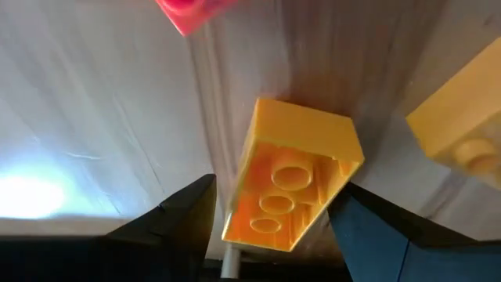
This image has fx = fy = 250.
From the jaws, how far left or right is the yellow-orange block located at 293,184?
It comes to 0.3 cm to the right.

